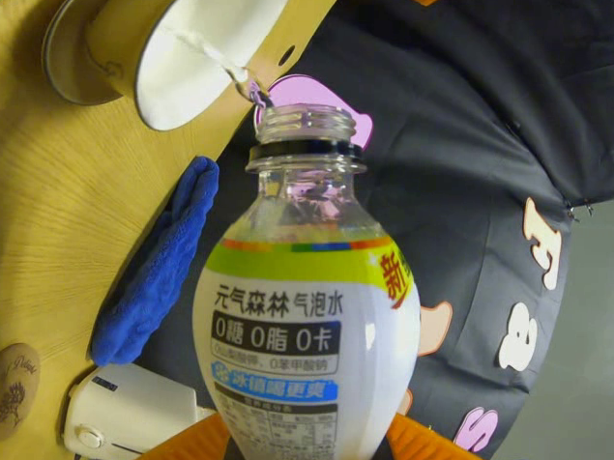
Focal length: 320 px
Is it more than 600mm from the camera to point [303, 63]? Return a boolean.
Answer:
True
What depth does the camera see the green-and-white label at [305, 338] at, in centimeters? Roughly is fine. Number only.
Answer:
6
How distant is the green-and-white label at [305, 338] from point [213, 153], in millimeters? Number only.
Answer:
593
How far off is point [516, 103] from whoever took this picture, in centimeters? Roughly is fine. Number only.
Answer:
81
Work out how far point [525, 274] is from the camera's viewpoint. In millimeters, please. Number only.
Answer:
901
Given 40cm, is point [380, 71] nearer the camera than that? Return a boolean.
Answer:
False
